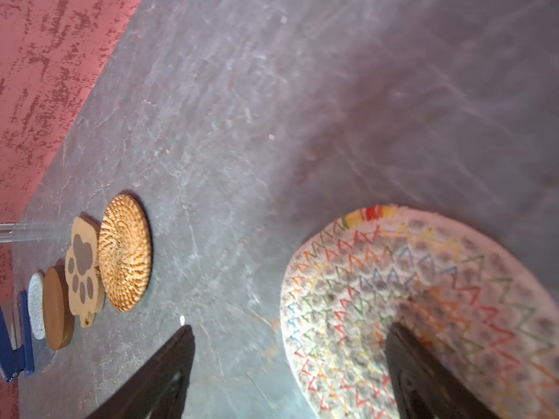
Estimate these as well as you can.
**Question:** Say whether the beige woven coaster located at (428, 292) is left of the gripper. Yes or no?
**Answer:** No.

